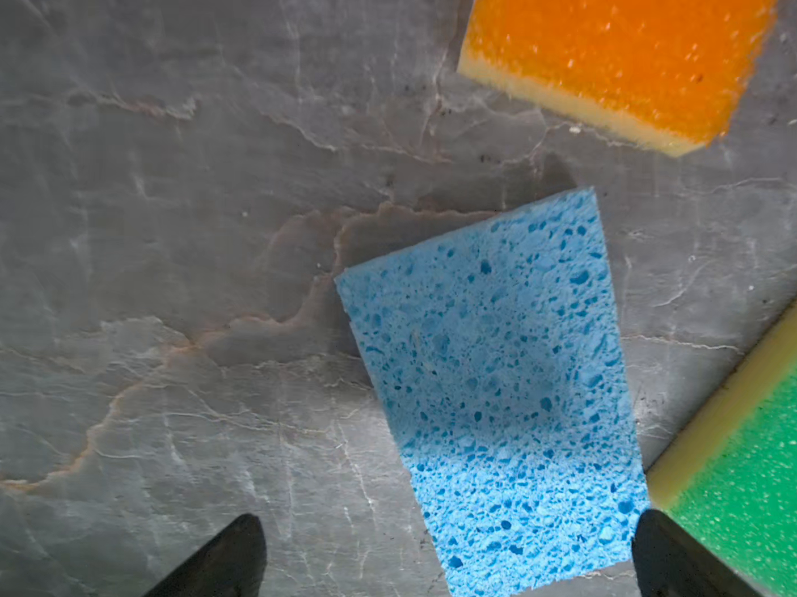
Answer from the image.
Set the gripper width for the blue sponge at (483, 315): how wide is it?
73 mm

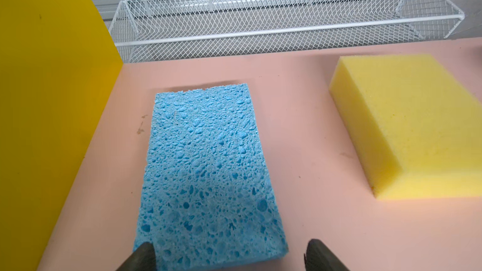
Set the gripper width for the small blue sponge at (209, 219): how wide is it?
72 mm

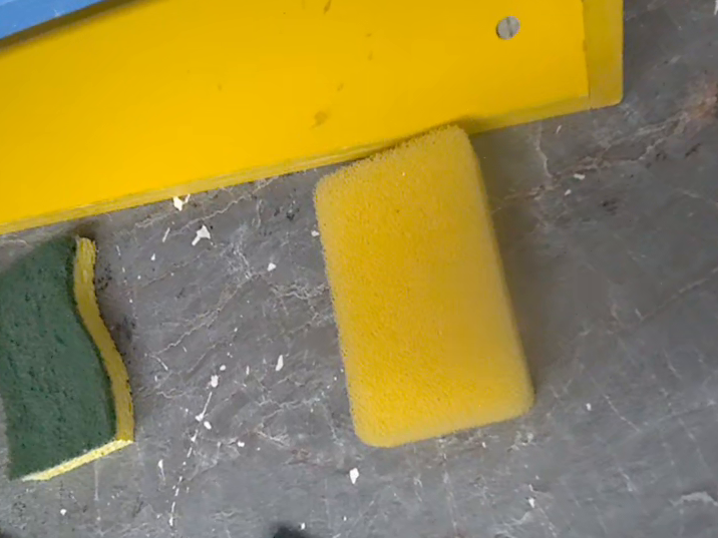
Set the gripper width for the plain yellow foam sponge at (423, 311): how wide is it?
70 mm

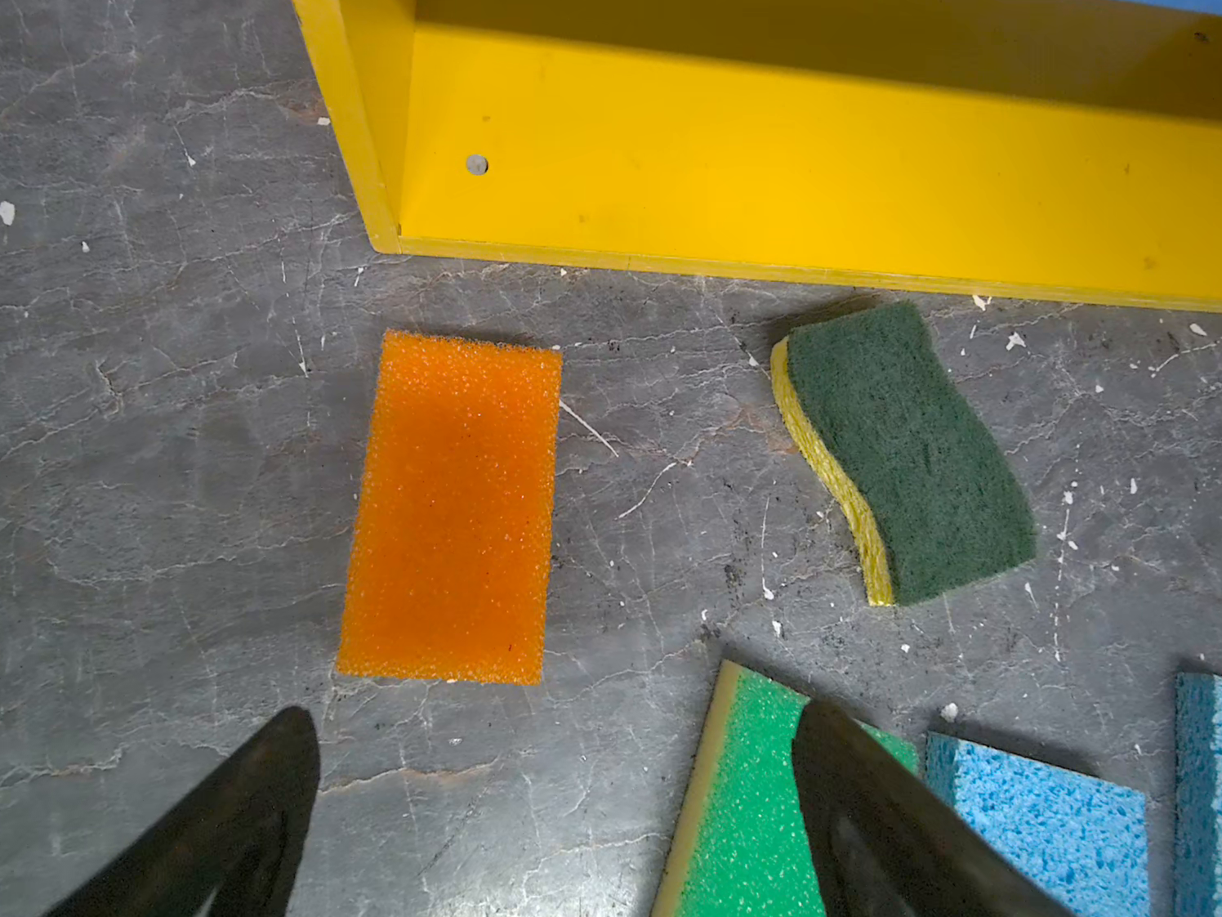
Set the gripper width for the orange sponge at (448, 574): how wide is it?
67 mm

